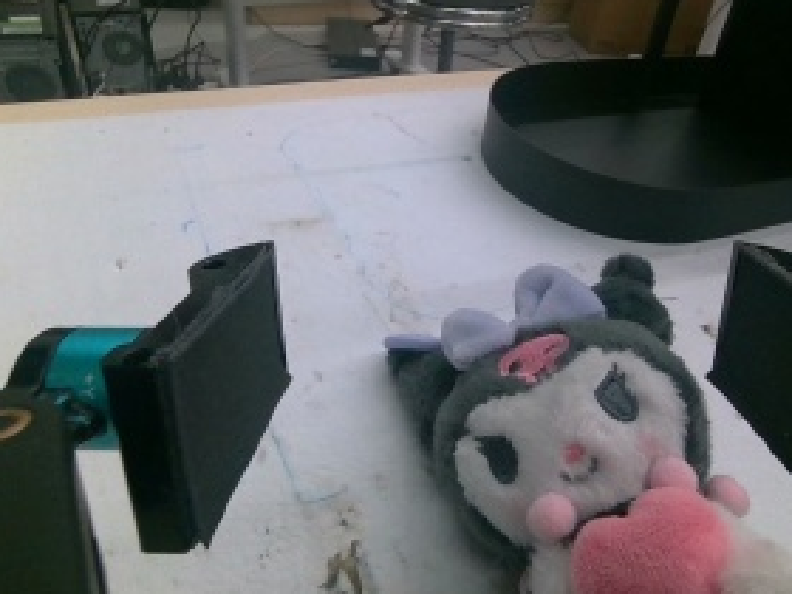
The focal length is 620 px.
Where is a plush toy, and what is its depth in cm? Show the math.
Pixel: (552, 397)
Opposite edges: (486, 547), (704, 422)
Size in the image = sqrt((704 - 486)^2 + (547 - 422)^2) = 251 px
Actual size: about 5.9 cm
Depth = focal length * actual size / size in the image = 620 * 5.9 / 251 = 14.6 cm
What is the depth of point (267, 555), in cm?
15.5
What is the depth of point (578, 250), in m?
0.279
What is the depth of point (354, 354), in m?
0.213
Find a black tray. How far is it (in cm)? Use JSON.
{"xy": [606, 148], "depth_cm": 36.6}
